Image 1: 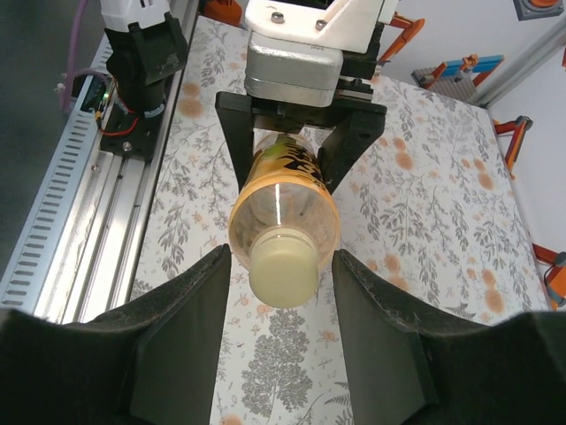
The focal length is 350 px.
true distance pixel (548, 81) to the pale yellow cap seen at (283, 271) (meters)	0.901
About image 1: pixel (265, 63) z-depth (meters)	0.149
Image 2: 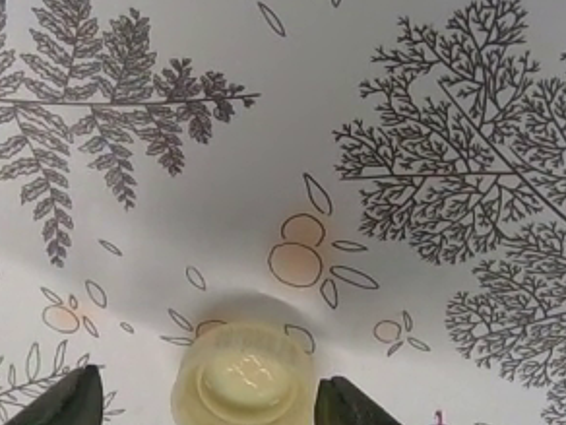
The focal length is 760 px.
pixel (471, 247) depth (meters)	0.150
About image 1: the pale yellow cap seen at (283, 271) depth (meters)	0.144
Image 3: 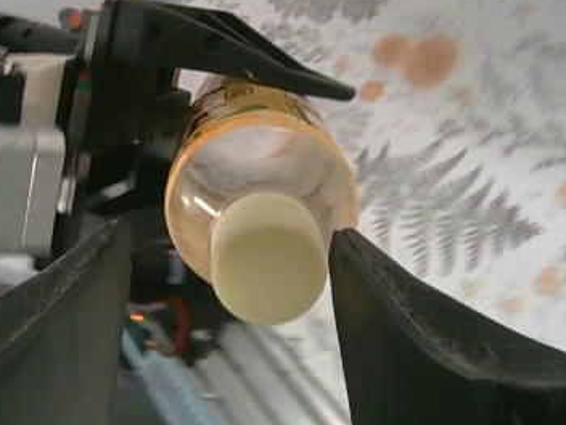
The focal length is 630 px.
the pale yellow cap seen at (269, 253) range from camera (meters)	0.157
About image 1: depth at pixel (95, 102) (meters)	0.508
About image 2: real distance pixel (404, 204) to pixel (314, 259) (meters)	0.020
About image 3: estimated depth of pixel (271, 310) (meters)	0.161
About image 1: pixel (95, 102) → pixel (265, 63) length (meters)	0.459
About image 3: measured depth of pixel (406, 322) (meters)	0.090
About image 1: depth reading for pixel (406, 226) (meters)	0.603
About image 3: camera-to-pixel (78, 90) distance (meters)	0.231
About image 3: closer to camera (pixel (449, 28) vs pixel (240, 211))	pixel (240, 211)
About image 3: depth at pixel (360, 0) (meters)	0.571
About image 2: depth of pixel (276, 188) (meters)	0.146
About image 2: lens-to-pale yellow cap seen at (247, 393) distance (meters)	0.157
